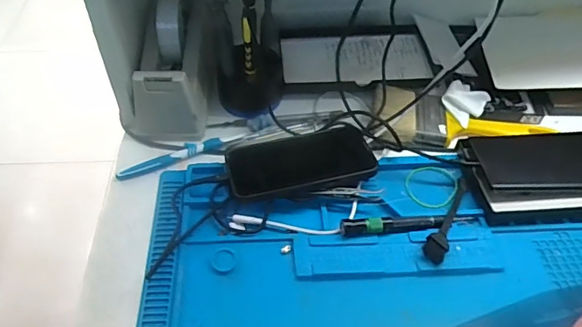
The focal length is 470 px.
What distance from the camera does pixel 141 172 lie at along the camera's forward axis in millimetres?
499

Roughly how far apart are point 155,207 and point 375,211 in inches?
8.87

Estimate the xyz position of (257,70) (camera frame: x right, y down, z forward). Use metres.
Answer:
(-0.039, -0.108, 0.538)

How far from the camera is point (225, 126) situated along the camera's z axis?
0.555 meters

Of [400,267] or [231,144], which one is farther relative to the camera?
[231,144]

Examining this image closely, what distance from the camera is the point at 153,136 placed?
0.527 meters

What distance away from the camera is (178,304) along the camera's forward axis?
413mm

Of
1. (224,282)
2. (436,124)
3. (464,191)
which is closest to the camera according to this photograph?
(224,282)

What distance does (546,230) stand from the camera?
472 mm

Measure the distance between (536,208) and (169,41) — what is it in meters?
0.430

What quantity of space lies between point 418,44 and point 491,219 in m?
0.268

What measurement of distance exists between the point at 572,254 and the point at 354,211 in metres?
0.205

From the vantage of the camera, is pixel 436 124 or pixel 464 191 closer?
pixel 464 191

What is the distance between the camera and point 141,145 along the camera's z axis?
0.527 m

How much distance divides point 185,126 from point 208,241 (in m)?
0.139

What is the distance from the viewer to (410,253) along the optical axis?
0.446 m

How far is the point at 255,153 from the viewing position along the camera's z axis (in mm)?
621

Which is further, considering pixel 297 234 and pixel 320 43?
pixel 320 43

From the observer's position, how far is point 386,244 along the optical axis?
0.452 m

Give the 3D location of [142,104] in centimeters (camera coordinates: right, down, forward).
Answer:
(-16.2, -6.4, 50.2)

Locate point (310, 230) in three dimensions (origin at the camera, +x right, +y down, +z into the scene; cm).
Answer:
(1.9, 6.5, 46.2)

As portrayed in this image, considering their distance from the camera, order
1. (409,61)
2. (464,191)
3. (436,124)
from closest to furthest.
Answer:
1. (464,191)
2. (436,124)
3. (409,61)

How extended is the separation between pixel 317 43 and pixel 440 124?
0.206m
